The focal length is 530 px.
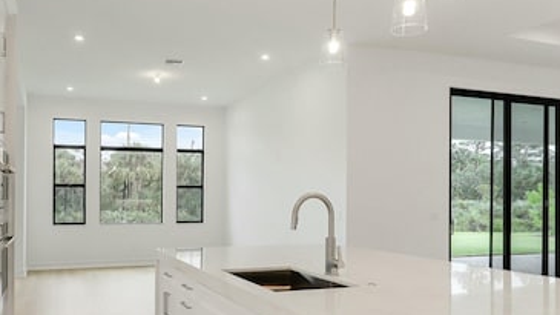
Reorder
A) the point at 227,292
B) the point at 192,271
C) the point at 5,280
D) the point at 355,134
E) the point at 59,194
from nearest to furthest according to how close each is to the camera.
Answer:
1. the point at 227,292
2. the point at 192,271
3. the point at 5,280
4. the point at 355,134
5. the point at 59,194

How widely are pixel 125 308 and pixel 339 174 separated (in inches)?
109

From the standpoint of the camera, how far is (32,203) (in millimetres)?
8509

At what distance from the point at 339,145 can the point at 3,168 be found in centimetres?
358

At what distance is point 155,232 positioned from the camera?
30.8 feet

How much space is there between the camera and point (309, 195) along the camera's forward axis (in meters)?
2.74

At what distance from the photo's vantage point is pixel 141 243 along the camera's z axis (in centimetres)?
923

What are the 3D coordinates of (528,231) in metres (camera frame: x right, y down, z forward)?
(3.12, 0.92, 7.08)

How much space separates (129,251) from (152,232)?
507mm

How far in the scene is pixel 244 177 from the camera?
8.91m

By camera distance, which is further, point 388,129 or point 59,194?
point 59,194

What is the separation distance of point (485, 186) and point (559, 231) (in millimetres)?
1392

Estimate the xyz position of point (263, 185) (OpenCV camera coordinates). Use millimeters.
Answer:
(-266, 415, 8093)

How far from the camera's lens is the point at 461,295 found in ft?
6.61

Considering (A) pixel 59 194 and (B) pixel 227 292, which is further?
(A) pixel 59 194

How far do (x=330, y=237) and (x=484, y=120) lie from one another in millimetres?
4847

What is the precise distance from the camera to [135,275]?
7.93 m

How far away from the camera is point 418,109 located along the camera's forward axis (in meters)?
6.28

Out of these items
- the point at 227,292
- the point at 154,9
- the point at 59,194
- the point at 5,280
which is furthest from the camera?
the point at 59,194

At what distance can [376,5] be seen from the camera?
463 cm

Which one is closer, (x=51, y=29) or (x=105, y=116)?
(x=51, y=29)

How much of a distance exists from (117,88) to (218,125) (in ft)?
7.80

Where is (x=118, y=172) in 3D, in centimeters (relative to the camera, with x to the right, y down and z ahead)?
(-283, 27, 916)
